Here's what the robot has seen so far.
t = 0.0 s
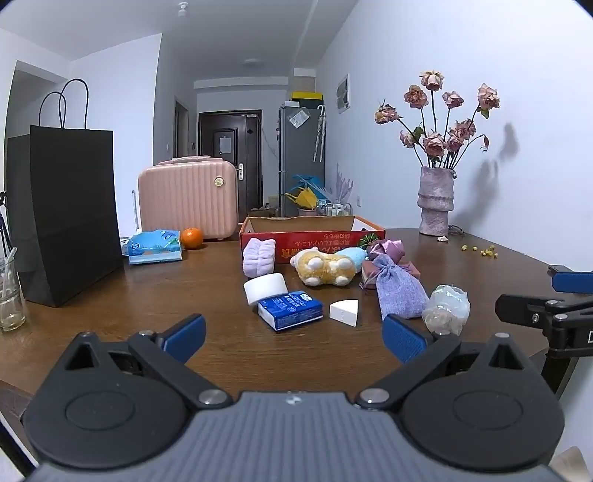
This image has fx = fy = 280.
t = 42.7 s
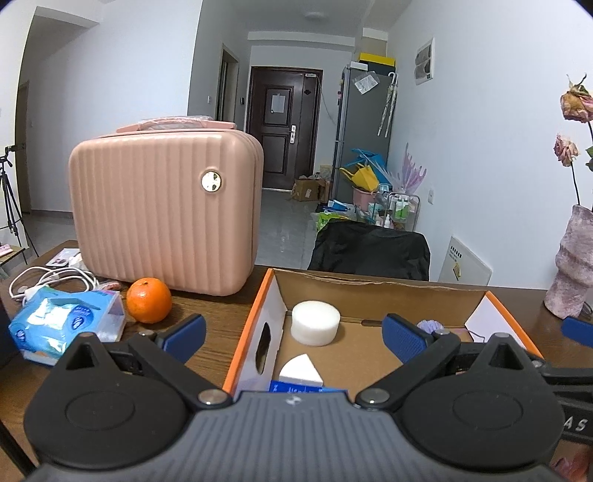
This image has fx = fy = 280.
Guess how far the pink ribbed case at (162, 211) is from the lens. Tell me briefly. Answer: About 33.4 cm.
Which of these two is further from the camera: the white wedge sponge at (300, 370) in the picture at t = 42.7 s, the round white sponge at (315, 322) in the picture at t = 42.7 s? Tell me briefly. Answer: The round white sponge.
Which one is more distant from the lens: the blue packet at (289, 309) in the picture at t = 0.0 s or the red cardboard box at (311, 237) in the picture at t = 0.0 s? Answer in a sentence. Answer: The red cardboard box is the more distant one.
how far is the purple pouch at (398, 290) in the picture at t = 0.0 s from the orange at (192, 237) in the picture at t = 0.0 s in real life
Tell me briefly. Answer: Close to 55.1 cm.
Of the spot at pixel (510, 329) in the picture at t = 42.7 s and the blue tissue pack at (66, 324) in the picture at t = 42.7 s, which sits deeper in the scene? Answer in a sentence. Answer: The spot at pixel (510, 329) in the picture at t = 42.7 s is more distant.
